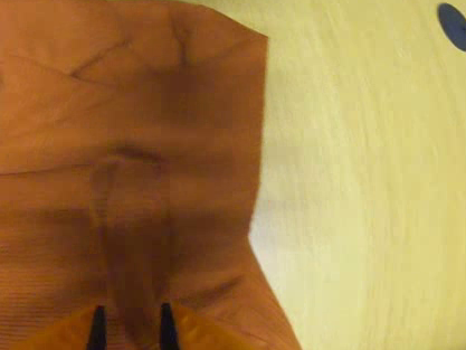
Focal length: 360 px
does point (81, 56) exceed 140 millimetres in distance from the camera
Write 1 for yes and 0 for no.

1

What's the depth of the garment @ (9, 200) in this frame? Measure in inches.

approximately 6.7 inches

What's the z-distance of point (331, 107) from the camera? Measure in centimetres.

approximately 22.7 centimetres

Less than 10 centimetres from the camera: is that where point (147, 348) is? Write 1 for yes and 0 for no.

0

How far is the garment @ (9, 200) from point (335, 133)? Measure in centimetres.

approximately 20.5 centimetres

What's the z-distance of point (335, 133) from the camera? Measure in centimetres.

approximately 22.7 centimetres

